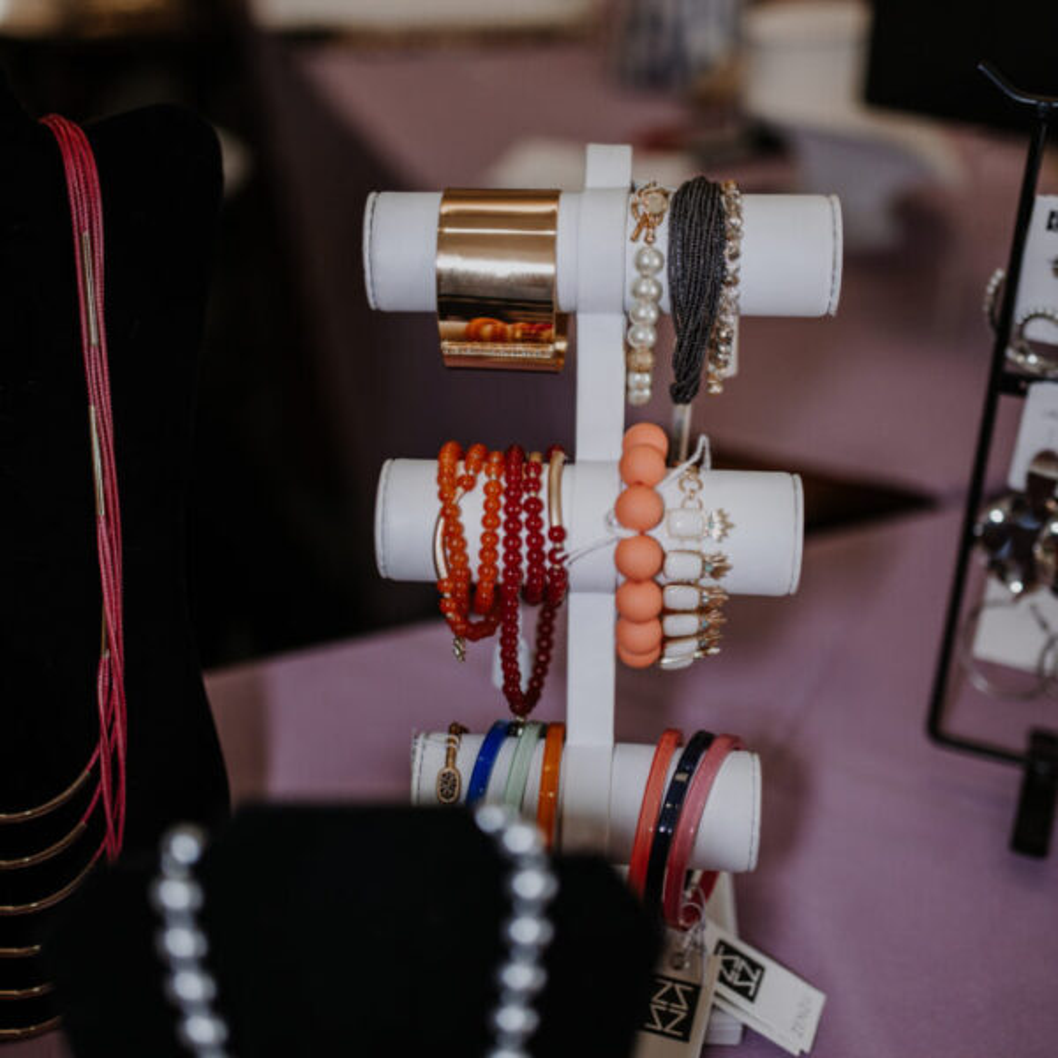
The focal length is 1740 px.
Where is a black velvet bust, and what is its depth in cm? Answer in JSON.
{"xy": [357, 944], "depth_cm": 63.9}
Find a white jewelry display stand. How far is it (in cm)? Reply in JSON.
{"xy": [596, 484], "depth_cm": 79.0}
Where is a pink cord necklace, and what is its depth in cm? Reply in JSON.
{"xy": [101, 480], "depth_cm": 80.4}
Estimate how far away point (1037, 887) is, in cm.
94.5
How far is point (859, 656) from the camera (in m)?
1.128
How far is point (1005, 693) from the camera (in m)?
1.080
